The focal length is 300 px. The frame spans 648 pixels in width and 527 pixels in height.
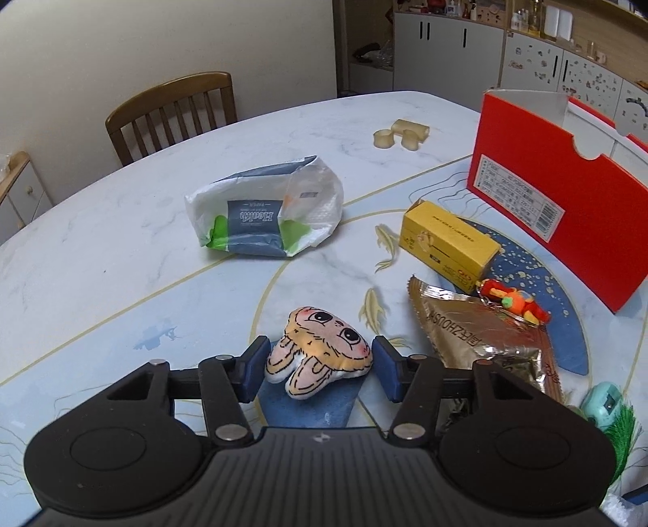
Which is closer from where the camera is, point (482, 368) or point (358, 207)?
point (482, 368)

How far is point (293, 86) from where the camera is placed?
1107mm

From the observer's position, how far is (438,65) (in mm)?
1806

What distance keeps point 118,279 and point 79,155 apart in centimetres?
95.1

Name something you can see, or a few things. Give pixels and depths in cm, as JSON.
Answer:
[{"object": "red open box", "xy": [559, 195], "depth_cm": 19.3}, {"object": "gold foil packet", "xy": [478, 337], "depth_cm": 13.4}, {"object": "yellow carton", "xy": [448, 239], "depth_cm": 19.5}, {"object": "wooden chair", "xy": [174, 114], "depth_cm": 87.3}, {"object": "tissue pack", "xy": [263, 215], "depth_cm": 21.6}, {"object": "marble table", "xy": [101, 251], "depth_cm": 25.8}]

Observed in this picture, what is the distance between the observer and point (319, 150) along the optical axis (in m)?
0.358

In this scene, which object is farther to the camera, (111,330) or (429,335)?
(111,330)

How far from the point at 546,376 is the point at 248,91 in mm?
1241

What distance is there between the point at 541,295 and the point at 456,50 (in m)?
2.282

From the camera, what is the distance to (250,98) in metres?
1.043

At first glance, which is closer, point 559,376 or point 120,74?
point 559,376

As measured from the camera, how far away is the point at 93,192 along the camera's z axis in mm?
350

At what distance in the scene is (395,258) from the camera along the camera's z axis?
22.9 cm

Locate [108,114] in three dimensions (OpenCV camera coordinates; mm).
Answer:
(-730, -533, 749)

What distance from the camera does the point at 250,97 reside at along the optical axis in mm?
1038

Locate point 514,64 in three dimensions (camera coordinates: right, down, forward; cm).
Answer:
(124.8, -132.1, 130.4)

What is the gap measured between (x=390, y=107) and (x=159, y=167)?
0.396m

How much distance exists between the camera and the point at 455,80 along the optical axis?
1775mm
